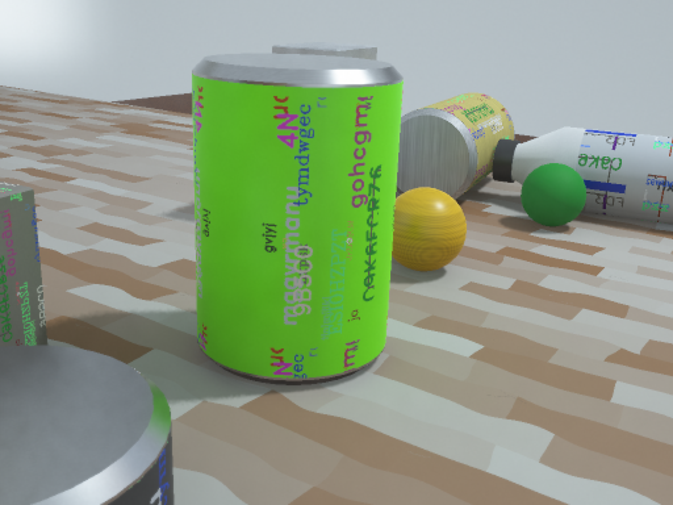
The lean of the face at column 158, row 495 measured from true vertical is 0°.
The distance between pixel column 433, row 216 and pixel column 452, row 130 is 0.140 metres.
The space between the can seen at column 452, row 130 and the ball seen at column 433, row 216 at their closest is 0.099 metres.
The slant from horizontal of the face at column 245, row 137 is 90°.
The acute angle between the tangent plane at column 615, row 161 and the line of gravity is 28°.
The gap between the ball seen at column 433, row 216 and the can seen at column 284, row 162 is 0.056 metres.
